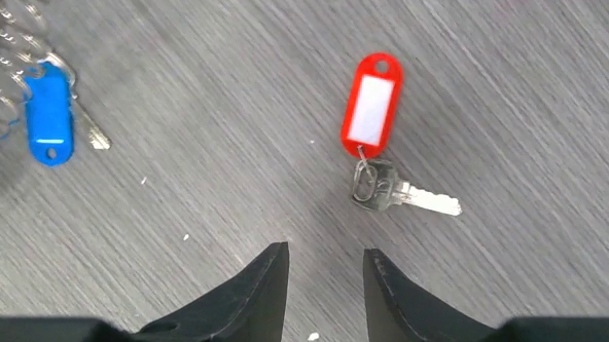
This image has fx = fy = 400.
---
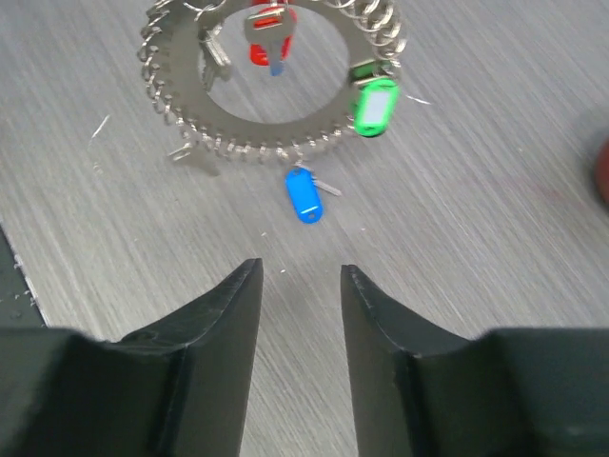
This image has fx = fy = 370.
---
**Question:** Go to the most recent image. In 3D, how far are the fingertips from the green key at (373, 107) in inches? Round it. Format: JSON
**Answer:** {"result_in": 5}

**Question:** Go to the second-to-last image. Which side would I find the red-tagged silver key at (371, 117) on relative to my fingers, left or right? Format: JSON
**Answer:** {"result": "right"}

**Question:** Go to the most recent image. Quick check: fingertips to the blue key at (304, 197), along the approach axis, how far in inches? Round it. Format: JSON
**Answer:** {"result_in": 5}

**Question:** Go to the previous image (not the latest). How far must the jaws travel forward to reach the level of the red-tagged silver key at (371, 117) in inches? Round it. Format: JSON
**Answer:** {"result_in": 3}

